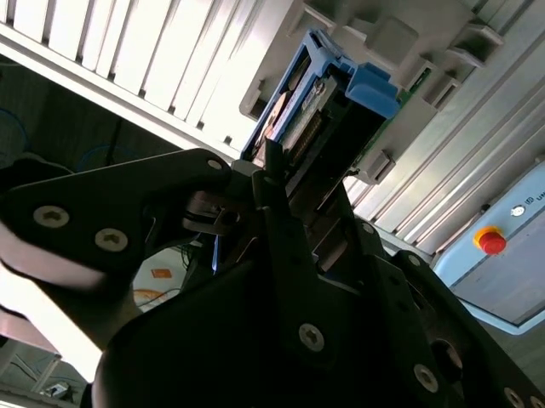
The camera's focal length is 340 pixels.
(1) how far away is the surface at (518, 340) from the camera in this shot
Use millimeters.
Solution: 1973 mm
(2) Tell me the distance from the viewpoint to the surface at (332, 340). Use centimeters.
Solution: 7 cm
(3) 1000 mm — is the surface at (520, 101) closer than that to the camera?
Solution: yes
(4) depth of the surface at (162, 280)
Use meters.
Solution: 1.52 m
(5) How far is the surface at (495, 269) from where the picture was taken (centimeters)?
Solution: 48 cm
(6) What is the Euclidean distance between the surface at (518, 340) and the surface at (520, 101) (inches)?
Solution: 86 in
